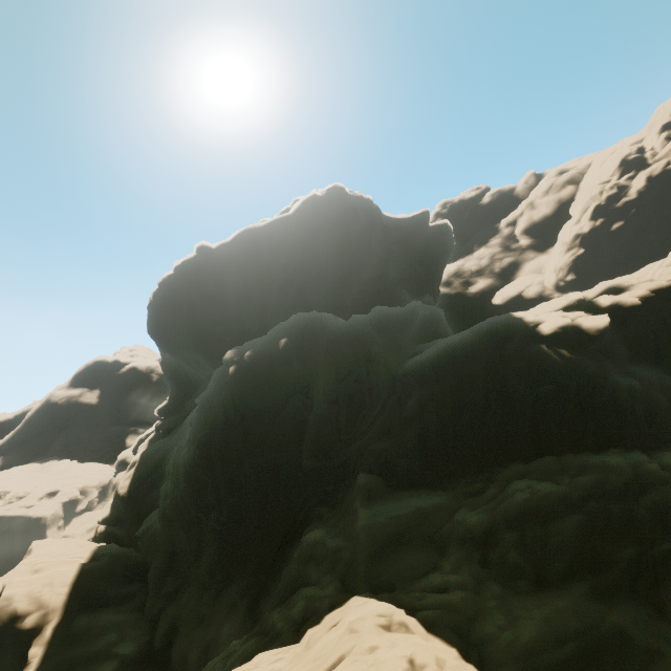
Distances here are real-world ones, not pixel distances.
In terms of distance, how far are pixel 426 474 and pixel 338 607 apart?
11.2 metres

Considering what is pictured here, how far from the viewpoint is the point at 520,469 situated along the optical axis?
1941 centimetres

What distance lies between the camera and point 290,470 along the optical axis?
80.5 ft

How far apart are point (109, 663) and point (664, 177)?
9059 cm

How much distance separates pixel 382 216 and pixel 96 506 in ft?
259

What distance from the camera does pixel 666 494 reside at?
1417 cm

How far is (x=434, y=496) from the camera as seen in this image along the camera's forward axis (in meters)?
19.6

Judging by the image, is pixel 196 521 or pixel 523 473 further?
pixel 196 521

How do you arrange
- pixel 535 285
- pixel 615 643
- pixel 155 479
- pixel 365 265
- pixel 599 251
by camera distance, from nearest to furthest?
pixel 615 643
pixel 155 479
pixel 365 265
pixel 599 251
pixel 535 285

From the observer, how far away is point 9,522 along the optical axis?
58750 millimetres

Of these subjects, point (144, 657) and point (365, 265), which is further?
point (365, 265)

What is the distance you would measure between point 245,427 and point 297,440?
391cm

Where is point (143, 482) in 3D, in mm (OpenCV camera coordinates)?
(-22722, 17398, 39625)

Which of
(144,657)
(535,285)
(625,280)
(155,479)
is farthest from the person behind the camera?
(535,285)

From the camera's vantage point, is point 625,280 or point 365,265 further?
point 365,265

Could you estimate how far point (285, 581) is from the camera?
16891mm

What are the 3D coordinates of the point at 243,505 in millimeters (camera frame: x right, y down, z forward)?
(-6140, 11402, 22453)

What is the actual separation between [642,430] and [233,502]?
81.4 ft

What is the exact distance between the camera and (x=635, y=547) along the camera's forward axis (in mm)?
12984

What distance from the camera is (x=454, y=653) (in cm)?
1045

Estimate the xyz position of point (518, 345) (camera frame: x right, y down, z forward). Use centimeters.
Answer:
(1235, 67, 2264)

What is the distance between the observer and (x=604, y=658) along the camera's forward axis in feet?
34.8

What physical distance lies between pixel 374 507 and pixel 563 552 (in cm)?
892
